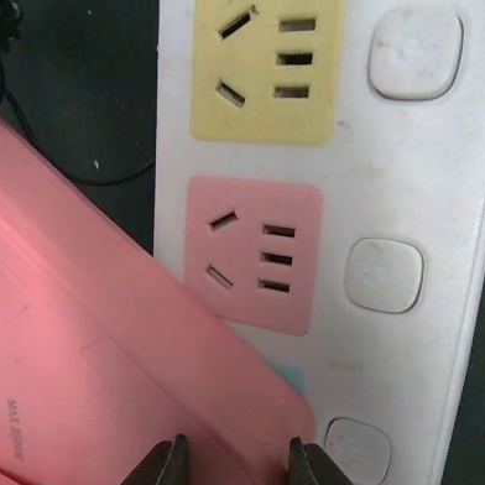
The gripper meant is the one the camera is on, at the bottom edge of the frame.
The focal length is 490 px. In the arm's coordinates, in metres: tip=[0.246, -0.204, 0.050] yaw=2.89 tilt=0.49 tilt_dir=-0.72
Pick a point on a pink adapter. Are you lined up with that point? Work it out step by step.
Pink adapter: pixel (71, 358)
Spot straight below the gripper: (239, 468)
Gap right in the image ~ -0.031 m
Gap up in the image ~ 0.022 m
Image right, in the arm's axes = (cos(yaw), sin(yaw)) = (cos(2.89), sin(2.89)) = (-0.969, 0.249)
Image up, in the arm's axes = (-sin(yaw), cos(yaw)) = (-0.249, -0.969)
Move = gap right * image right + gap up * image up = -0.031 * (-0.969, 0.249) + 0.022 * (-0.249, -0.969) = (0.025, -0.029) m
New position = tip + move = (0.246, -0.204) + (0.025, -0.029) = (0.271, -0.233) m
Length of the move = sqrt(0.025**2 + (-0.029)**2) = 0.038 m
Lined up (within 0.02 m)? 0.038 >= 0.02, so no
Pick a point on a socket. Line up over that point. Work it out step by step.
Socket: pixel (266, 55)
Spot straight below the gripper: (239, 468)
Gap right in the image ~ -0.001 m
Gap up in the image ~ 0.078 m
Image right, in the arm's axes = (cos(yaw), sin(yaw)) = (cos(2.89), sin(2.89)) = (-0.969, 0.249)
Image up, in the arm's axes = (-sin(yaw), cos(yaw)) = (-0.249, -0.969)
Move = gap right * image right + gap up * image up = -0.001 * (-0.969, 0.249) + 0.078 * (-0.249, -0.969) = (-0.018, -0.076) m
New position = tip + move = (0.246, -0.204) + (-0.018, -0.076) = (0.228, -0.280) m
Length of the move = sqrt((-0.018)**2 + (-0.076)**2) = 0.078 m
Lined up to begin with (within 0.02 m)? 0.078 >= 0.02, so no
